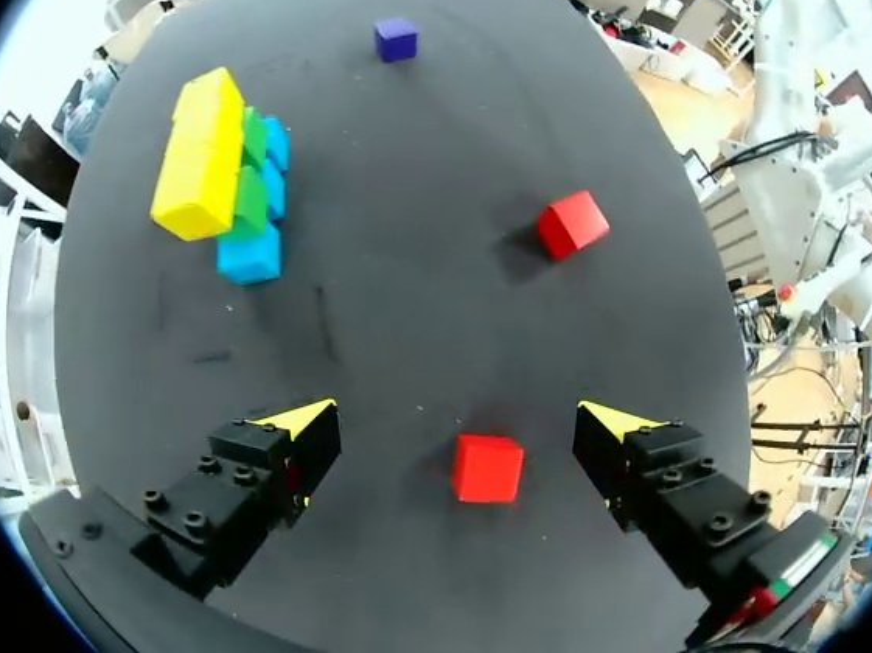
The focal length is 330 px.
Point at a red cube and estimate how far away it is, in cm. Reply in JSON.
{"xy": [572, 221], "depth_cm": 18.1}
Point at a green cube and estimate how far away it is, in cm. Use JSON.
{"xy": [251, 195], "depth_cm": 13.9}
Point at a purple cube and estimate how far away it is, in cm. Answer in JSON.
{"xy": [397, 34], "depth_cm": 20.7}
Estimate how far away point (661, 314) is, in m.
0.207
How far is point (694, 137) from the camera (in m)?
1.322
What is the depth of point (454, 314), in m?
0.189
